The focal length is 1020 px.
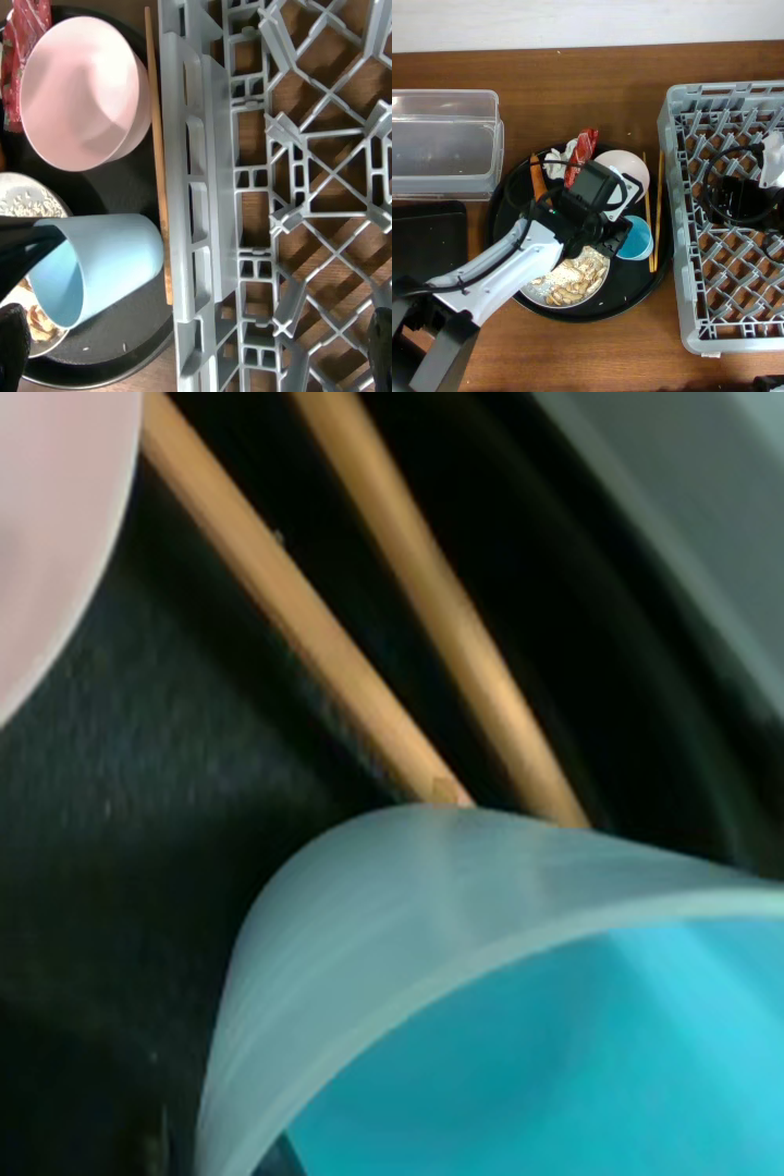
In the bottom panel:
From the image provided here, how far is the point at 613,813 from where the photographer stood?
0.190 meters

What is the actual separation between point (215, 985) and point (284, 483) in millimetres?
85

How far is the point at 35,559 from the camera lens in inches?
4.69

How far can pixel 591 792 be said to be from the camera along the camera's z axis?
0.611 ft

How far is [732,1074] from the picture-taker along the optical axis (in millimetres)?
139

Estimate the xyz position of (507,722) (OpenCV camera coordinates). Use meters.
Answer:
(0.017, -0.010, 0.165)

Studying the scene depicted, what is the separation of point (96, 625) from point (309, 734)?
0.040 meters

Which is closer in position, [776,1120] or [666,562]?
[776,1120]

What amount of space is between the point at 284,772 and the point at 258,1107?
9.3 cm

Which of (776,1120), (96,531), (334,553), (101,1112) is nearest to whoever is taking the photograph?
(96,531)

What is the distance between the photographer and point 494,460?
16.8 cm

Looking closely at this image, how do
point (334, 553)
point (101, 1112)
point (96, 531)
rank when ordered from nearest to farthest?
1. point (96, 531)
2. point (101, 1112)
3. point (334, 553)

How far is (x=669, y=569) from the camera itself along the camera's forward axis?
0.160 meters

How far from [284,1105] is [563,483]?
0.376ft

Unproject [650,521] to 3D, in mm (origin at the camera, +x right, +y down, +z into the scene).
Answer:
(36, -38, 156)

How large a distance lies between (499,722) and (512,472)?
1.58 inches

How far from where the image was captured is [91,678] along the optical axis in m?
0.160

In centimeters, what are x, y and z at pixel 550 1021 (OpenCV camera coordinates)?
(2.3, 3.5, 15.7)

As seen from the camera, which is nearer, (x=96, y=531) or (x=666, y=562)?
(x=96, y=531)

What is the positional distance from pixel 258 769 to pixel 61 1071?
58mm

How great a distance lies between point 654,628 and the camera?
17.0cm

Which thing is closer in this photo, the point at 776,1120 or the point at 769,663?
the point at 776,1120

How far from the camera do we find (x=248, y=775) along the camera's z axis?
0.551ft
